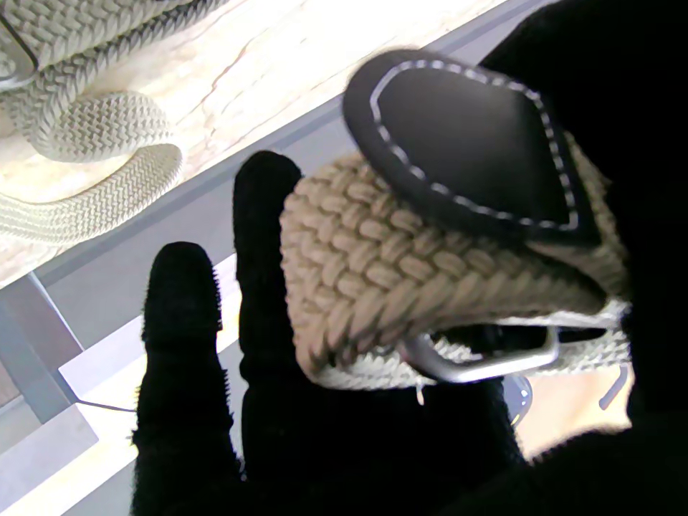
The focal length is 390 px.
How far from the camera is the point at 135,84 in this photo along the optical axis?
21.6 centimetres

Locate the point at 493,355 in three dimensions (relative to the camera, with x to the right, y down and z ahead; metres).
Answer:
(0.030, 0.019, 0.077)

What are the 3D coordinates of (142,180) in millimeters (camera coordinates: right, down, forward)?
(-146, -56, 296)

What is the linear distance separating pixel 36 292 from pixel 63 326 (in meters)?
0.038

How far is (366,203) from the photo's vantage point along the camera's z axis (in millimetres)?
63

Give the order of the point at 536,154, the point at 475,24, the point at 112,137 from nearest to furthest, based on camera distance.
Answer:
1. the point at 536,154
2. the point at 112,137
3. the point at 475,24

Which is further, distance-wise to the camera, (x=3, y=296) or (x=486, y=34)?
(x=486, y=34)

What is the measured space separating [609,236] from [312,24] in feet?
0.875

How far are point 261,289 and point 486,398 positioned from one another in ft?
0.216

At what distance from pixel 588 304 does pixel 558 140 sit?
0.028 m

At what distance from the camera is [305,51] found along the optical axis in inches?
11.61

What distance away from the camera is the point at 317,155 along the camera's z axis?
0.414 meters

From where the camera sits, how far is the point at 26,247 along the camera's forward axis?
0.310 m

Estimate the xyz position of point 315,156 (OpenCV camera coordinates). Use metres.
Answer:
(-0.028, -0.106, 0.414)

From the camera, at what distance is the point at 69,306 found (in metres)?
0.358

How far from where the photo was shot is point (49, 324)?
352mm

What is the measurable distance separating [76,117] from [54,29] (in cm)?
7.6

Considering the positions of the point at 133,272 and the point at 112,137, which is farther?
the point at 133,272

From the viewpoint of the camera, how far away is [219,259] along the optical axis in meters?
0.380

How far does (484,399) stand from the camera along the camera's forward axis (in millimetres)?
102

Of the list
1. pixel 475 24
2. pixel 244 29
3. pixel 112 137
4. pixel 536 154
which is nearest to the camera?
pixel 536 154

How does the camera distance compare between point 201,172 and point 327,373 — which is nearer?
point 327,373

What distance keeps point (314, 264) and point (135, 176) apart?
11.08 inches
